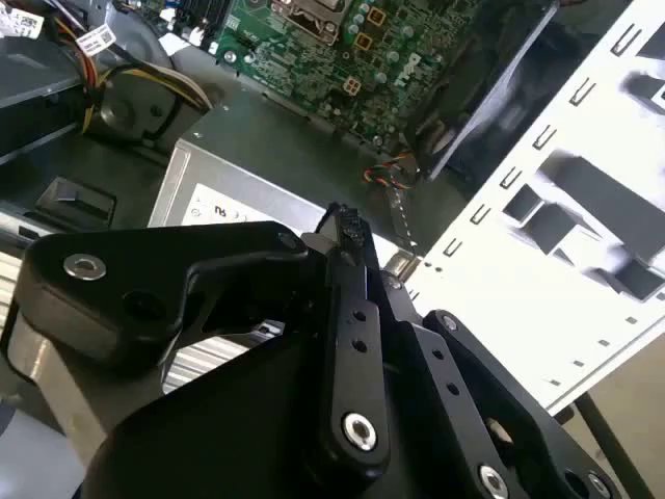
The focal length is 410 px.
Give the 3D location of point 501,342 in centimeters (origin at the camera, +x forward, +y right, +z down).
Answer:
(48.0, 19.9, 11.0)

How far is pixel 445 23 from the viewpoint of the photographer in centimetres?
29.9

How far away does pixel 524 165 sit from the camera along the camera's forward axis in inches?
7.45

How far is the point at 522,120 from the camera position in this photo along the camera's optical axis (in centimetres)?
19.0

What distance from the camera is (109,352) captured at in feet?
0.210

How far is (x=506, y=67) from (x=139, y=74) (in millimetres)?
271

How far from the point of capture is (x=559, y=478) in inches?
2.93

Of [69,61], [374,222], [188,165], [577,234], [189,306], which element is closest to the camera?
[189,306]

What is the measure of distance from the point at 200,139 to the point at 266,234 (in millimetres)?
126

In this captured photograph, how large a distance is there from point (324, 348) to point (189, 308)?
0.030m

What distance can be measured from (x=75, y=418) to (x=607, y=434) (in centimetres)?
177.6

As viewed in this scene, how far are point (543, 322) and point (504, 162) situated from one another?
343mm

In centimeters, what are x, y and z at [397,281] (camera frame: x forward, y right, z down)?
(12.7, 2.0, 1.0)

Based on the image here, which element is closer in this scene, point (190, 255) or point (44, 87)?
point (190, 255)

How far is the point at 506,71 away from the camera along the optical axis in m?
0.183

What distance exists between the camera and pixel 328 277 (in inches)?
4.38

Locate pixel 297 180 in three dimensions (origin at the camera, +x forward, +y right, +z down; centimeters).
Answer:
(23.4, -1.9, -3.9)

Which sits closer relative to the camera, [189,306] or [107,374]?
[107,374]

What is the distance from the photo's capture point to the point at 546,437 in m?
0.083

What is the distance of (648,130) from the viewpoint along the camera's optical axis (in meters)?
0.341

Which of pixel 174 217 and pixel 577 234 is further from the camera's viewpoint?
pixel 577 234

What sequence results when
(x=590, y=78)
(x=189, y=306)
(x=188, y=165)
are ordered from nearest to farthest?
(x=189, y=306) < (x=590, y=78) < (x=188, y=165)
